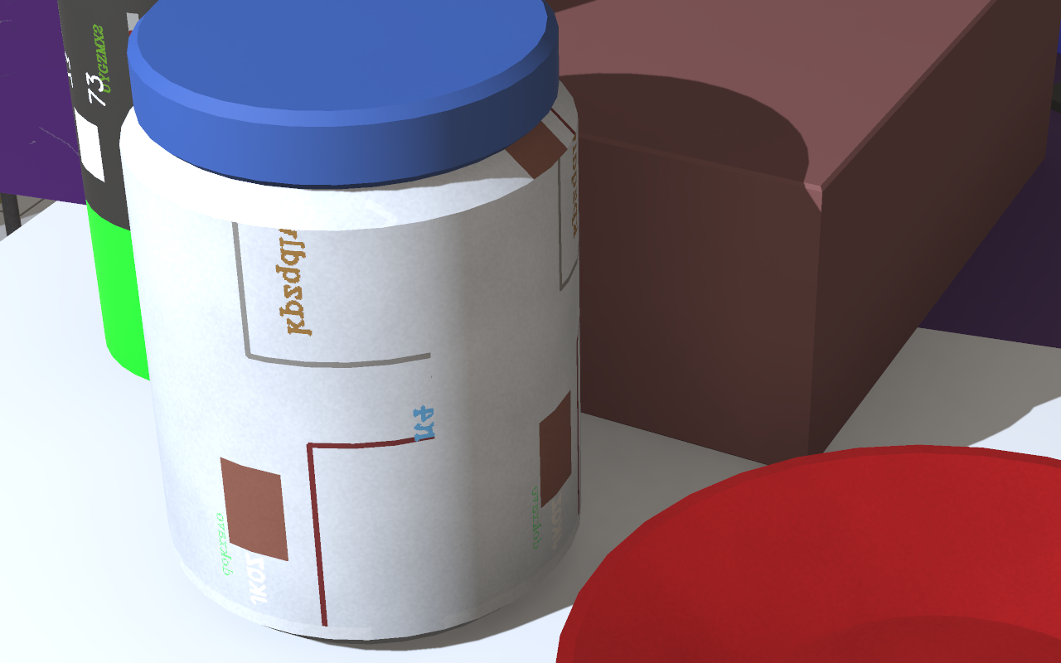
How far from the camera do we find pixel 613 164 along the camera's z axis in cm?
46.1

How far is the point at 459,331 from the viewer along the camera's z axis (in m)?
0.394

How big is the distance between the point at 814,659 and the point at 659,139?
11.3 cm

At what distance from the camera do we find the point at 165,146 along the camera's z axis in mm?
388

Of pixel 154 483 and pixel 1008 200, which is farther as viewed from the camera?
pixel 1008 200

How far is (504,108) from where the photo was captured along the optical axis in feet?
1.258

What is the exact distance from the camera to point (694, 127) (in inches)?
18.26

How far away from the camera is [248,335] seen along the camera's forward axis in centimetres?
39.2

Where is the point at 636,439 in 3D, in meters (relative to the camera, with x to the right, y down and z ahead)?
(0.024, 0.024, 0.490)

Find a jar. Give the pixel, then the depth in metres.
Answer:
(359, 304), 0.385 metres

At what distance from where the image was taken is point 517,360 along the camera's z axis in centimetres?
40.6

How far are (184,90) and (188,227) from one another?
2.4 cm

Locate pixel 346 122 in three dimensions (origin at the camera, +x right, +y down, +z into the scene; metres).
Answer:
(-0.031, -0.035, 0.370)

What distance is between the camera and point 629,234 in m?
0.468

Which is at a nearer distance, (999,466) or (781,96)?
(999,466)

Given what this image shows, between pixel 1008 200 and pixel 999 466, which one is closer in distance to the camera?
pixel 999 466

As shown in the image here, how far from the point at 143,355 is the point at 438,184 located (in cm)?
15.3

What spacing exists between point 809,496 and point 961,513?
0.031m
